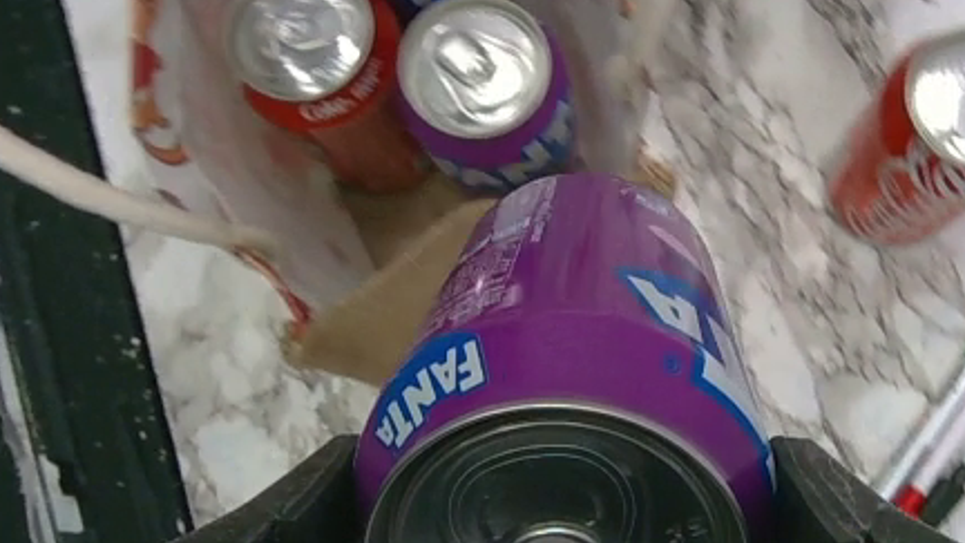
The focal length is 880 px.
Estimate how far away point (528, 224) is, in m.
0.159
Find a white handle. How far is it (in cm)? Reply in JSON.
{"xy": [70, 184], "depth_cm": 23.1}
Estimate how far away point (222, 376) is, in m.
0.423
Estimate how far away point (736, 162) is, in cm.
42.9
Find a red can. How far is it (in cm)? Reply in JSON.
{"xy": [954, 130], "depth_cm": 31.3}
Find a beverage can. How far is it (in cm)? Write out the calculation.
Position in the image: (568, 463)
Endpoints: (355, 464), (765, 432)
Apparent span = sqrt((765 - 355)^2 + (464 - 432)^2) = 411 px
Physical span: about 5.9 cm
Distance = focal length * physical span / apparent span = 880 * 5.9 / 411 = 12.6 cm
